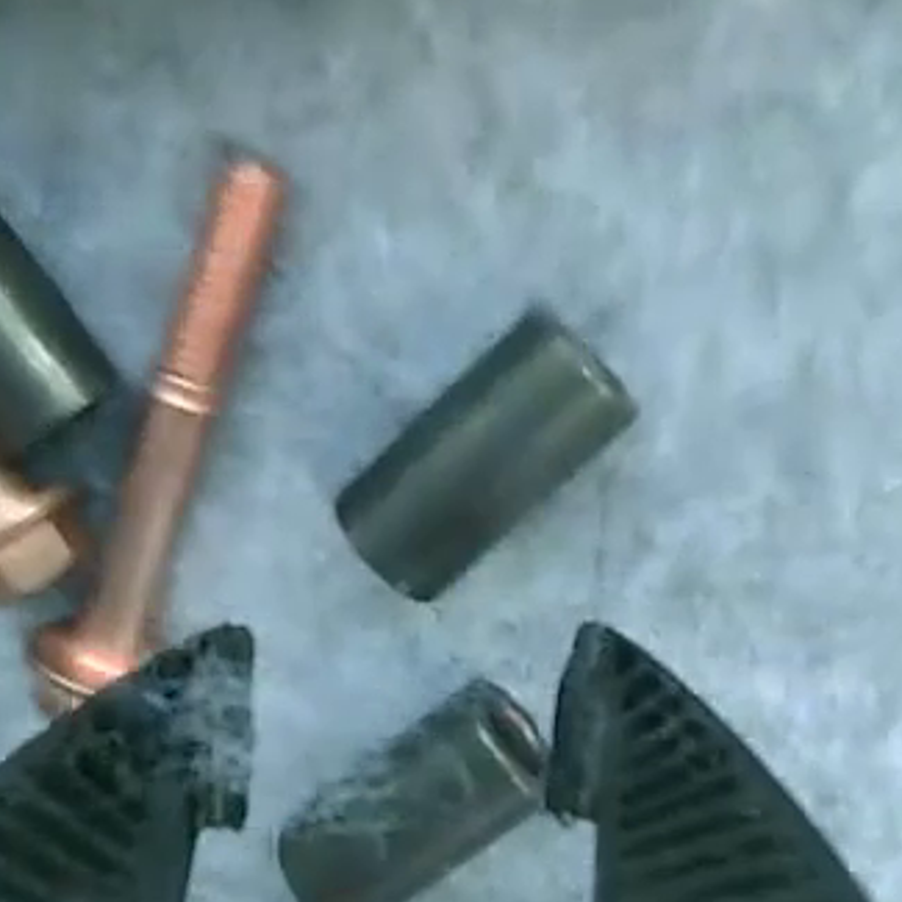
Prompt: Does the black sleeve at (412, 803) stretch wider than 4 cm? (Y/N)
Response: N

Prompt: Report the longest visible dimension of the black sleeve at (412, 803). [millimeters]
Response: approx. 37 mm

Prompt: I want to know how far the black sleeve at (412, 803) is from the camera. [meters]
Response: approx. 0.153 m

